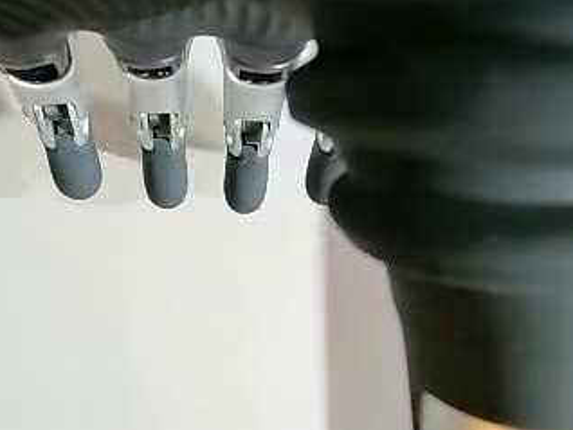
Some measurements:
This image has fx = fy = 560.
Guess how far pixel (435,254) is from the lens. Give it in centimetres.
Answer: The depth of pixel (435,254) is 5.8 centimetres.
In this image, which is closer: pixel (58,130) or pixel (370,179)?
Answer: From the camera's viewpoint, the closer of pixel (58,130) and pixel (370,179) is pixel (370,179).
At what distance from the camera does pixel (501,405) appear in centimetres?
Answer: Pixel (501,405) appears at a camera distance of 6.3 centimetres.
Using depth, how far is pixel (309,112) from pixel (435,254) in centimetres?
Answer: A straight line from pixel (309,112) to pixel (435,254) would be 2.0 centimetres long.
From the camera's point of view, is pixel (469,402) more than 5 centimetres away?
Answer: Yes
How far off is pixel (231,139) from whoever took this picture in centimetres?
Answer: Relative to the camera, pixel (231,139) sits at a depth of 17.1 centimetres.
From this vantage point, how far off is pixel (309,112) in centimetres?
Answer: The depth of pixel (309,112) is 6.4 centimetres.
